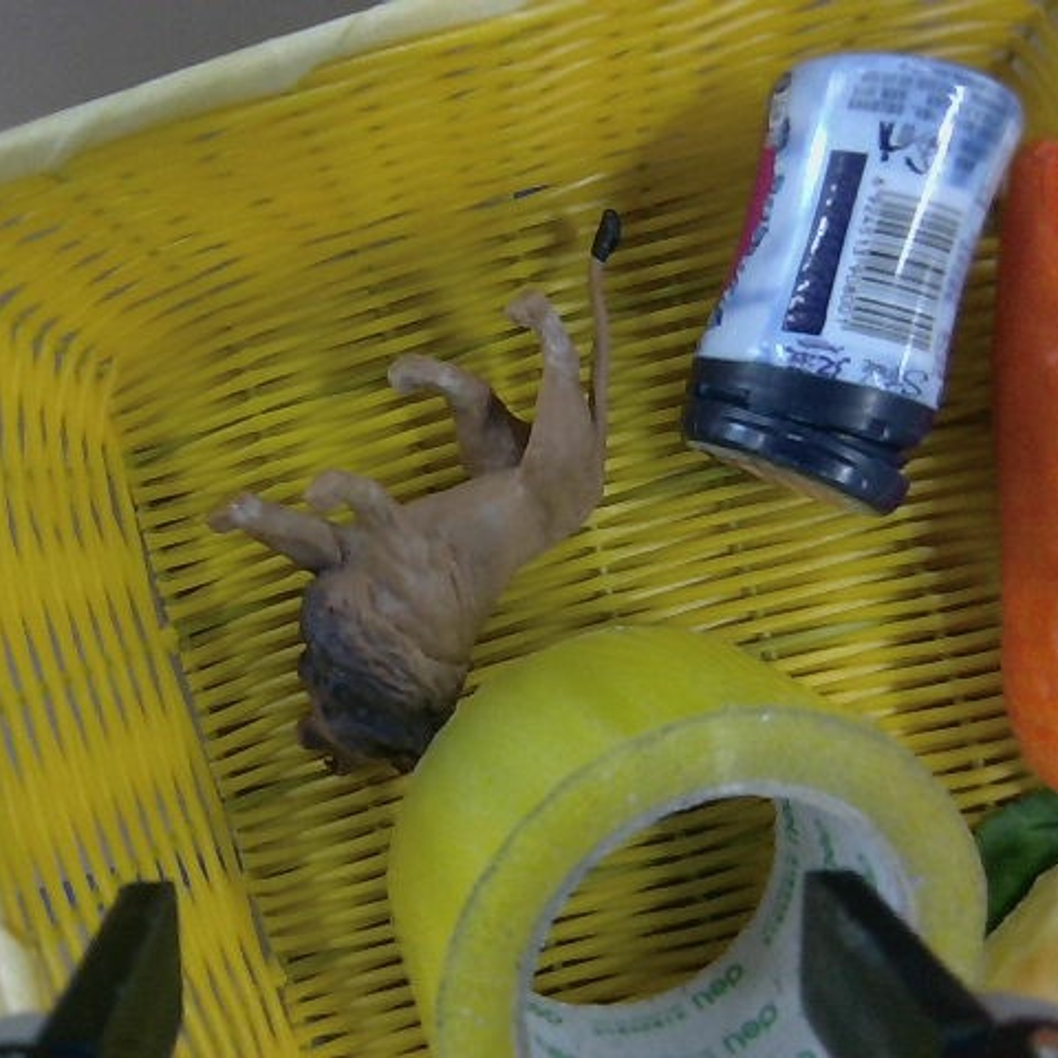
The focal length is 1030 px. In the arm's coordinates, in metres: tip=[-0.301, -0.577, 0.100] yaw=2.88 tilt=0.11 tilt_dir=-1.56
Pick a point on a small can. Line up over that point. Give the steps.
Small can: pixel (884, 155)
Spot straight below the gripper: (479, 857)
Error right in the image ≈ 0.079 m
Error up in the image ≈ 0.126 m
Image right, in the arm's axes = (cos(yaw), sin(yaw)) = (cos(2.88), sin(2.88)) = (-0.966, 0.259)
Image up, in the arm's axes = (-sin(yaw), cos(yaw)) = (-0.259, -0.966)
Move = error right * image right + error up * image up = 0.079 * (-0.966, 0.259) + 0.126 * (-0.259, -0.966) = (-0.109, -0.101) m
Goal = tip + move = (-0.301, -0.577) + (-0.109, -0.101) = (-0.410, -0.678) m
Distance to move = sqrt((-0.109)^2 + (-0.101)^2) = 0.149 m
Lined up to begin with (within 0.02 m)? 0.149 >= 0.02, so no
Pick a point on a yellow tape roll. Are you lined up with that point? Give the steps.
Yellow tape roll: pixel (611, 732)
Spot straight below the gripper: (479, 857)
Error right in the image ≈ 0.024 m
Error up in the image ≈ 0.021 m
Image right, in the arm's axes = (cos(yaw), sin(yaw)) = (cos(2.88), sin(2.88)) = (-0.966, 0.259)
Image up, in the arm's axes = (-sin(yaw), cos(yaw)) = (-0.259, -0.966)
Move = error right * image right + error up * image up = 0.024 * (-0.966, 0.259) + 0.021 * (-0.259, -0.966) = (-0.029, -0.014) m
Goal = tip + move = (-0.301, -0.577) + (-0.029, -0.014) = (-0.330, -0.591) m
Distance to move = sqrt((-0.029)^2 + (-0.014)^2) = 0.032 m
Lined up (within 0.02 m)? 0.032 >= 0.02, so no
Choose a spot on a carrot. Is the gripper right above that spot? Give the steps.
Carrot: pixel (1052, 274)
Spot straight below the gripper: (479, 857)
Error right in the image ≈ 0.122 m
Error up in the image ≈ 0.107 m
Image right, in the arm's axes = (cos(yaw), sin(yaw)) = (cos(2.88), sin(2.88)) = (-0.966, 0.259)
Image up, in the arm's axes = (-sin(yaw), cos(yaw)) = (-0.259, -0.966)
Move = error right * image right + error up * image up = 0.122 * (-0.966, 0.259) + 0.107 * (-0.259, -0.966) = (-0.146, -0.072) m
Goal = tip + move = (-0.301, -0.577) + (-0.146, -0.072) = (-0.447, -0.649) m
Distance to move = sqrt((-0.146)^2 + (-0.072)^2) = 0.163 m
Lined up (within 0.02 m)? 0.163 >= 0.02, so no
